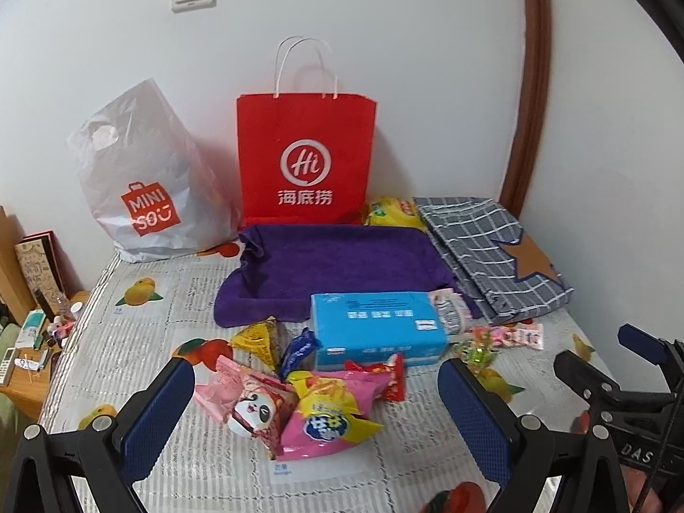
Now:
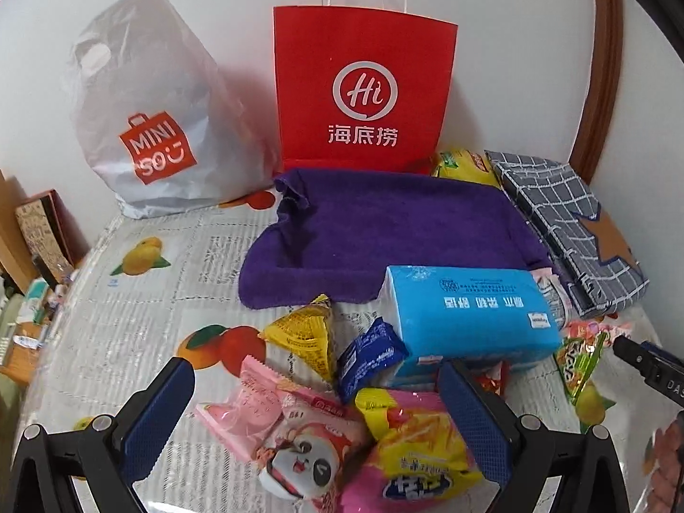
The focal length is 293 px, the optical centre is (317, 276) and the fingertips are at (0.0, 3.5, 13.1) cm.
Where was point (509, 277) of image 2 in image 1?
[404, 297]
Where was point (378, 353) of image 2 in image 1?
[301, 346]
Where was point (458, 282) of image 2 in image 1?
[360, 302]
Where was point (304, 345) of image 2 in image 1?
[256, 343]
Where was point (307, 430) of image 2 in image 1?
[256, 390]
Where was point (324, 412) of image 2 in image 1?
[270, 386]
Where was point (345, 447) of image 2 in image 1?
[279, 400]
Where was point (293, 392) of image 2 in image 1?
[250, 374]
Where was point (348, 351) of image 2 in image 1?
[286, 351]
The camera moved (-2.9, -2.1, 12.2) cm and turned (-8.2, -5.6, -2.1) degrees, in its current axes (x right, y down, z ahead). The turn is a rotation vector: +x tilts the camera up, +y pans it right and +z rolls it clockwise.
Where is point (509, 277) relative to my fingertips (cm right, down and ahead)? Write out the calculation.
In image 1: (404, 297)
Lens distortion: too large to triangulate
Depth: about 22.1 cm
Right of the camera: about 17.1 cm
Down from the camera: about 0.1 cm
From the fingertips = (right, down, depth) - fingertips = (17.1, 0.1, 22.1) - (0.0, 3.5, 13.1) = (17.1, -3.4, 9.0) cm
Between the fingers? no
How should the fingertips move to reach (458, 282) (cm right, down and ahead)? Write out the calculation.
In image 1: (360, 302)
Lens distortion: too large to triangulate
Depth: about 21.6 cm
Right of the camera: about 11.4 cm
Down from the camera: about 0.4 cm
From the fingertips = (right, down, depth) - fingertips = (11.4, 0.4, 21.6) - (0.0, 3.5, 13.1) = (11.4, -3.1, 8.5) cm
Between the fingers? no
